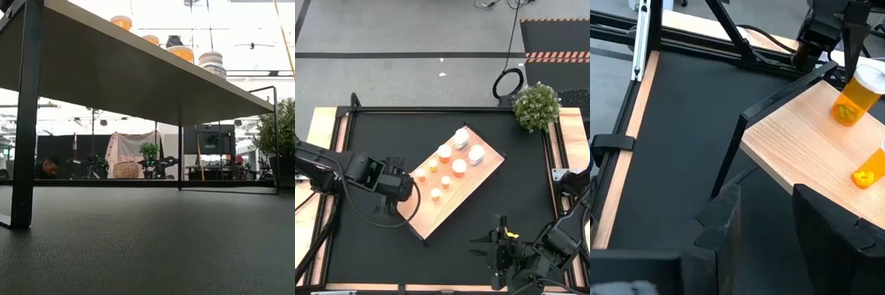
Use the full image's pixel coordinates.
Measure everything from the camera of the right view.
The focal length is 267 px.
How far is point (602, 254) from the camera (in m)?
0.035
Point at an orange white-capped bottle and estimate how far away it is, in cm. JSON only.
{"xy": [858, 94], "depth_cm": 30.8}
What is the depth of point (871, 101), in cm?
31.3
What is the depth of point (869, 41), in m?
2.993
